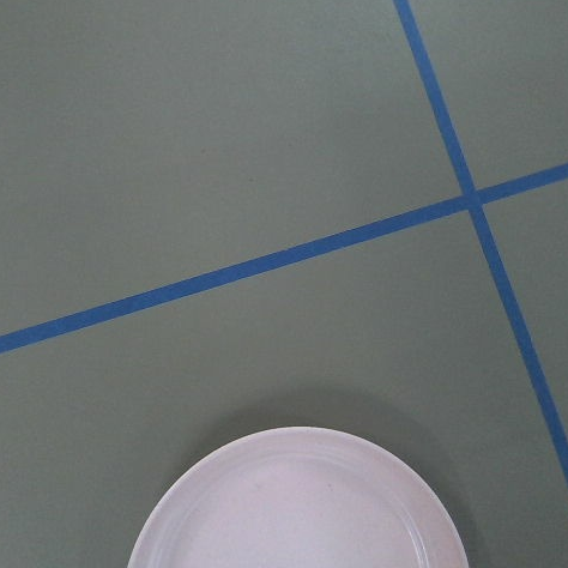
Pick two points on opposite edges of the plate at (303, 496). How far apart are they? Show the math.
Physical size ≈ 15.9 cm
Edge pixels: (163, 497), (435, 497)
Size in the image = 435 - 163 = 272 px
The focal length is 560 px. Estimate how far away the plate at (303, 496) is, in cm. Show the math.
Distance from the camera = focal length · physical size / size in the image = 560 · 15.9 / 272 = 32.7 cm
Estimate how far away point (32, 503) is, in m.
0.330
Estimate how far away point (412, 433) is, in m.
0.356
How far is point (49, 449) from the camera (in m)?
0.334
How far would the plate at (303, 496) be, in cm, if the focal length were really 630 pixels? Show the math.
Distance from the camera = focal length · physical size / size in the image = 630 · 15.9 / 272 = 36.8 cm
